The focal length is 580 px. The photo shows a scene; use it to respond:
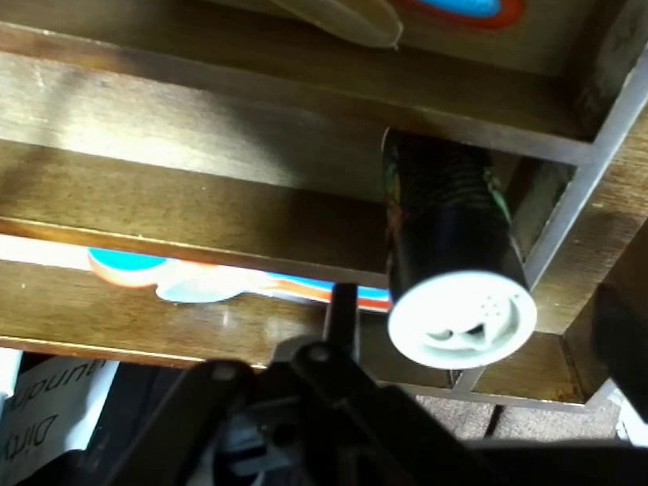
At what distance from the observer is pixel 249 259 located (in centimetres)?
21.7

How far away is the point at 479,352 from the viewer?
0.528 feet

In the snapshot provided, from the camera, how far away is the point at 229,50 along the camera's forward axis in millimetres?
172

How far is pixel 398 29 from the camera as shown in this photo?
179 millimetres

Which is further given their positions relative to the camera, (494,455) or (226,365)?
(226,365)

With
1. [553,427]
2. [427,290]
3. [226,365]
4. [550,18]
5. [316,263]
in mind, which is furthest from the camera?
[553,427]

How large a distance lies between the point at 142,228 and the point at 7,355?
0.27m

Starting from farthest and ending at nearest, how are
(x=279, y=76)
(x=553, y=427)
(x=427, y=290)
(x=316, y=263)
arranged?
(x=553, y=427)
(x=316, y=263)
(x=279, y=76)
(x=427, y=290)

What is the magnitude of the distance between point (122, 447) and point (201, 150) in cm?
53.3

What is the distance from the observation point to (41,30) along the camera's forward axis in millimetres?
161

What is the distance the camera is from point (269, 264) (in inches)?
8.60

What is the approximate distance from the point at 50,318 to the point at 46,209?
6.9 cm

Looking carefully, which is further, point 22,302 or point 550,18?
point 22,302

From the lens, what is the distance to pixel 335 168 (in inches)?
9.27

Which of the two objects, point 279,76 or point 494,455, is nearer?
point 494,455

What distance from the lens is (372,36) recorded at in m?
0.18

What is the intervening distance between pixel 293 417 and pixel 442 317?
0.177 ft

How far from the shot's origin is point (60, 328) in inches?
10.20

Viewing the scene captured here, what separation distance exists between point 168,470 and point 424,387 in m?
0.20

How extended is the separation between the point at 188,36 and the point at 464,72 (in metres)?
0.09

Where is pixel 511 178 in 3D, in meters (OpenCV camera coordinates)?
(0.077, -0.027, 0.232)

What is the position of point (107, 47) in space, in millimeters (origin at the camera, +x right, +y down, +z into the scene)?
(-58, -53, 162)

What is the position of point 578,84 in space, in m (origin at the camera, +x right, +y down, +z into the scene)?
(0.086, -0.054, 0.190)
